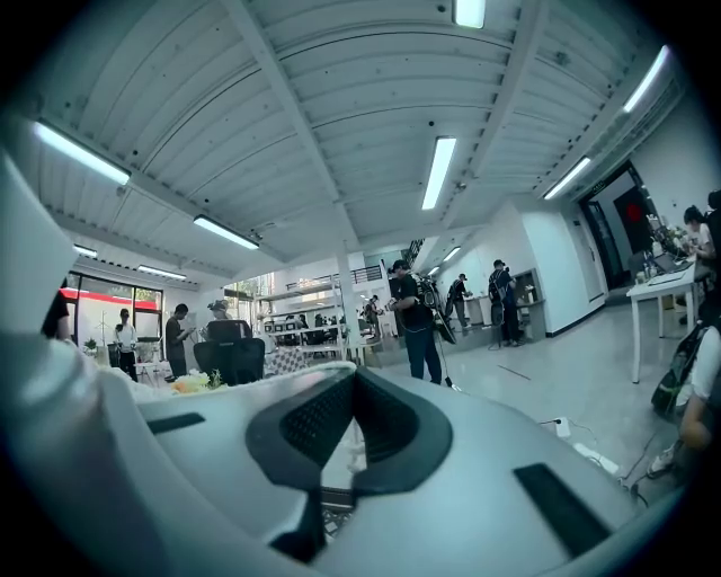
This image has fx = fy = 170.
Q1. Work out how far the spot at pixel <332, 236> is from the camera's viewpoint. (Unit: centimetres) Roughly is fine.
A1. 356 cm

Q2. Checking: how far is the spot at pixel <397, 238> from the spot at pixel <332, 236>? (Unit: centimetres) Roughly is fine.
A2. 143 cm

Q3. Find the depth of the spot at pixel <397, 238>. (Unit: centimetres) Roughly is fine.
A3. 371 cm

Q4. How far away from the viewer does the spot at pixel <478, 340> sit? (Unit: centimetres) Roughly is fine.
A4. 323 cm

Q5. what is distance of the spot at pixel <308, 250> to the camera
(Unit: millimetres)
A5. 3997 mm

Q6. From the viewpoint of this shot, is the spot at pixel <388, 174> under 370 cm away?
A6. yep

